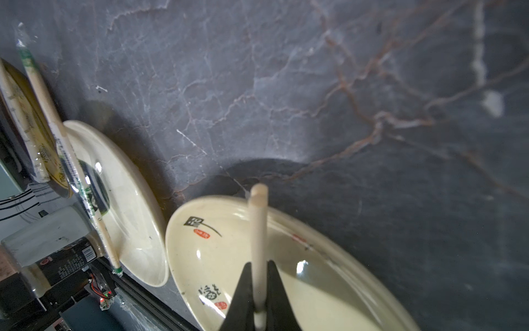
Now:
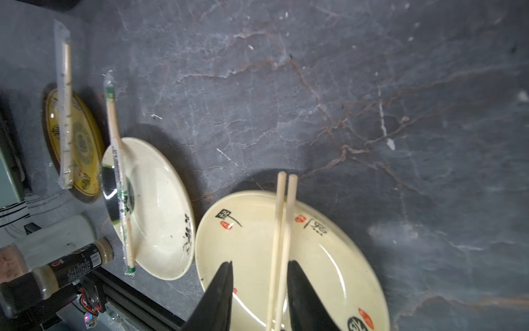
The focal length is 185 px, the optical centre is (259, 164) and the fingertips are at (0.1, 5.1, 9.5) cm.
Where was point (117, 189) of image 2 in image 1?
[77, 186]
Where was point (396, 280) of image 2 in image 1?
out of view
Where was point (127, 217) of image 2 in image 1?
[97, 217]
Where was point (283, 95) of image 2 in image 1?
[260, 23]
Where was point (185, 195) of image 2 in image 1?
[149, 194]
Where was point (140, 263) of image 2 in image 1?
[124, 264]
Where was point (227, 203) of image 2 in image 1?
[193, 211]
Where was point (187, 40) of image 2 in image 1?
out of view
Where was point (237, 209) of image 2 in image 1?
[210, 216]
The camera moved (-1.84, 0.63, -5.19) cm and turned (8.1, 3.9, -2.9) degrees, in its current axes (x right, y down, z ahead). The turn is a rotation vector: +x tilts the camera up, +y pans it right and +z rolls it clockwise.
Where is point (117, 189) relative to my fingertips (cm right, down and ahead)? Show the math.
In image 1: (77, 186)
Lens distortion: small
With the camera's turn undone = (77, 186) rotated by (-8.1, -3.9, 2.9) degrees = (44, 205)
Shift in x = 44 - 117 = -73 px
Pixels from centre = 44 - 259 = -215 px
Depth = (focal length · move right - pixels from centre · move ahead) / shift = (185 · (-1.84) - (-215) · (-5.19)) / (-73) = (-340.4 - 1115.85) / (-73) = -1456.25 / (-73) = 19.9 cm
Right of the camera ≈ -15.3 cm
Down from the camera ≈ 2.5 cm
Offset = (right, down, depth) - fingertips = (-15.3, 2.5, 19.9) - (0.1, 5.1, 9.5) = (-15.4, -2.6, 10.4) cm
Would closing now pinch that exact spot? no
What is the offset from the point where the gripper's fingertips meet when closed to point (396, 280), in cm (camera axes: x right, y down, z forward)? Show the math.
In image 1: out of view, so can't triangulate
Depth by eye ≈ 11.6 cm
Right of the camera ≈ 8.6 cm
Down from the camera ≈ 6.8 cm
Offset = (right, down, depth) - fingertips = (8.6, 6.8, 11.6) - (0.1, 5.1, 9.5) = (8.5, 1.7, 2.1) cm
Would closing now pinch that exact spot? no
